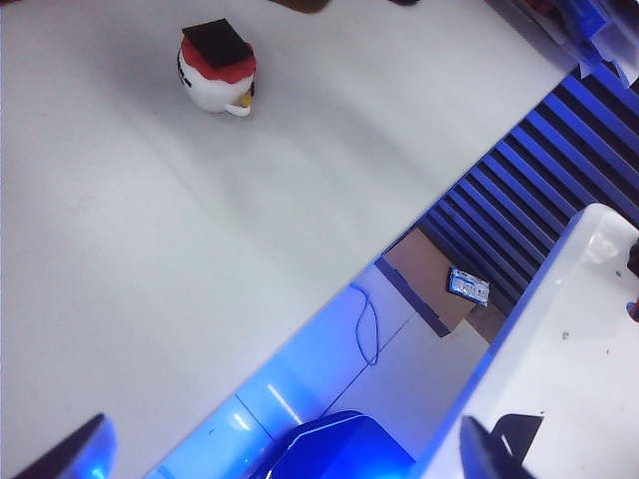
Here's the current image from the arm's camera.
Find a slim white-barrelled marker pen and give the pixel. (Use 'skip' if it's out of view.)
skip
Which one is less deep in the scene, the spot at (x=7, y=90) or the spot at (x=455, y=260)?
the spot at (x=7, y=90)
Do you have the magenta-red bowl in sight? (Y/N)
N
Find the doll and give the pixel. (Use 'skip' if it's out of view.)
(x=218, y=68)
